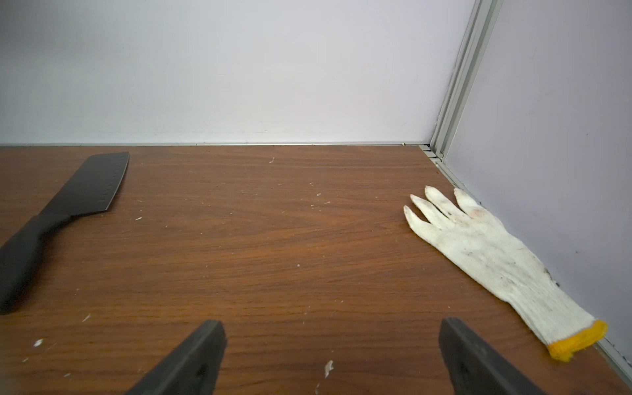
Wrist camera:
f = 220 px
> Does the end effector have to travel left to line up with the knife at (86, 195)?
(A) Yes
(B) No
A
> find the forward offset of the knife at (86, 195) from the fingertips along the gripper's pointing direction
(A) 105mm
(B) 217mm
B
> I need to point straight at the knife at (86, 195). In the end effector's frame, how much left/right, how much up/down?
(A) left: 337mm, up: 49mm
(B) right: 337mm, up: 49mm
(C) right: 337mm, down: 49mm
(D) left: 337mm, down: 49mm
D
